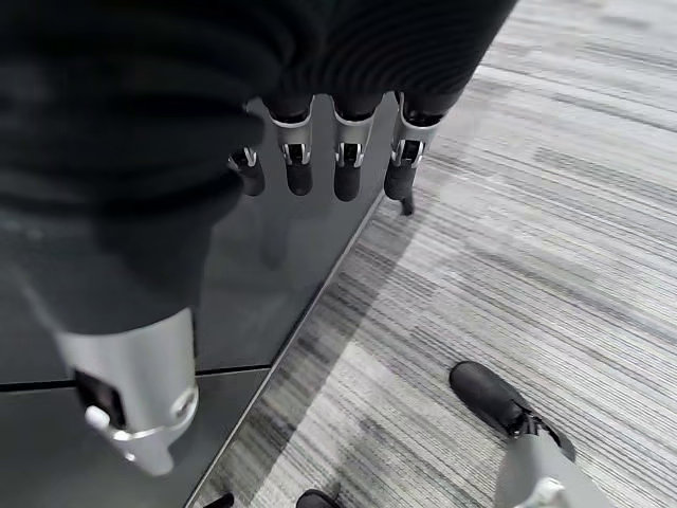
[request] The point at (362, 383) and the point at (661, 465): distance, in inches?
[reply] Around 16.9 in.
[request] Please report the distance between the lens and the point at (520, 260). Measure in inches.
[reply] Around 22.7 in.
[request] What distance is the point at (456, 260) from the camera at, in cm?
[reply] Around 61.3 cm.
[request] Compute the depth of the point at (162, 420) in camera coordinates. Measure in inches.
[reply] Around 3.3 in.
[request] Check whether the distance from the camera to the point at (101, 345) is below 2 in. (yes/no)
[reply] No.
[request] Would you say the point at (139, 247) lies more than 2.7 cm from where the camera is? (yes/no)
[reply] Yes.
